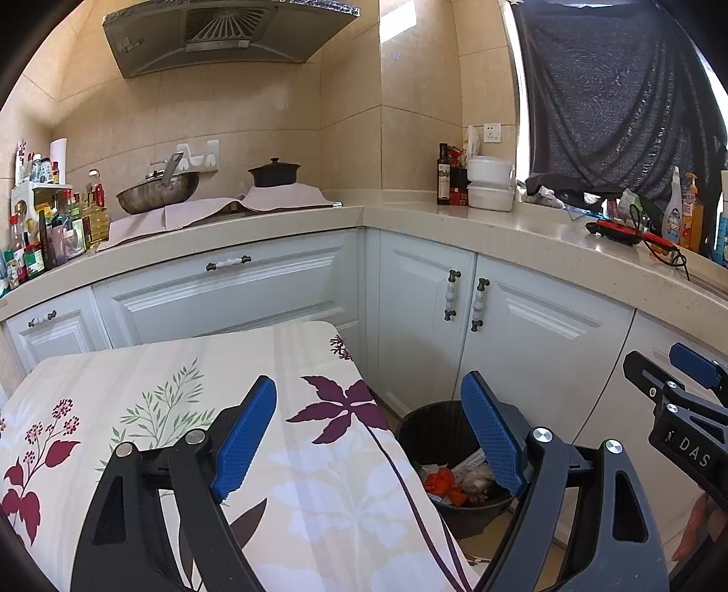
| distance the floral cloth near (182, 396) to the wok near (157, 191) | 64.1 cm |
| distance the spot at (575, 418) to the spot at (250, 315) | 80.5 cm |
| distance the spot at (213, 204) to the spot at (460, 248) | 61.9 cm |
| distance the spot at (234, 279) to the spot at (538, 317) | 69.2 cm |
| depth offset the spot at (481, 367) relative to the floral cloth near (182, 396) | 29.1 cm |
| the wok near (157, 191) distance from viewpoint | 58.1 cm |
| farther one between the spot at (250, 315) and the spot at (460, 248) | the spot at (250, 315) |
